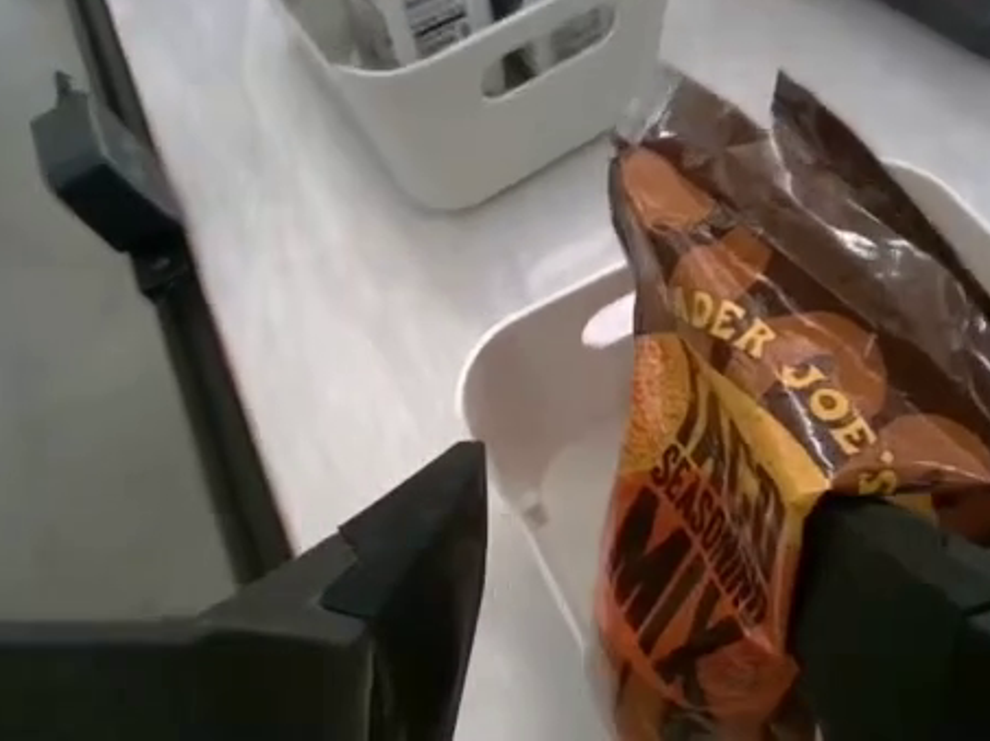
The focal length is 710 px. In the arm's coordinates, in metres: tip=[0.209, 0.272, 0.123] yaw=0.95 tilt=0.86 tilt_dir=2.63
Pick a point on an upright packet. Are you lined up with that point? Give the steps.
Upright packet: at (722, 545)
Spot straight below the gripper: (623, 471)
Offset right in the picture: about 0.013 m
Offset up in the picture: about -0.014 m
Picture right, in the arm's axes = (cos(yaw), sin(yaw)) = (cos(0.95), sin(0.95)) = (0.582, 0.813)
Picture up, in the arm's axes = (-sin(yaw), cos(yaw)) = (-0.813, 0.582)
Move = offset right * picture right + offset up * picture up = 0.013 * (0.582, 0.813) + (-0.014) * (-0.813, 0.582) = (0.019, 0.002) m
Goal = tip + move = (0.209, 0.272) + (0.019, 0.002) = (0.228, 0.274) m
Distance to move = sqrt(0.019^2 + 0.002^2) = 0.019 m
Lined up (within 0.02 m)? 0.019 < 0.02, so yes
